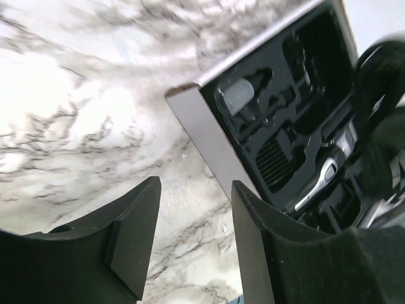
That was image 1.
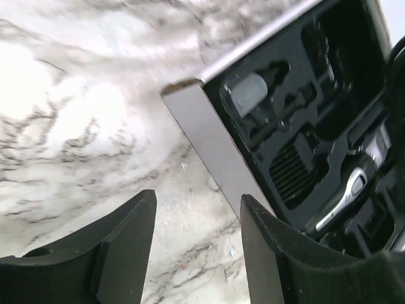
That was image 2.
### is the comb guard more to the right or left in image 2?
Right

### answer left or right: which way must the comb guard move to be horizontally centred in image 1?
Left

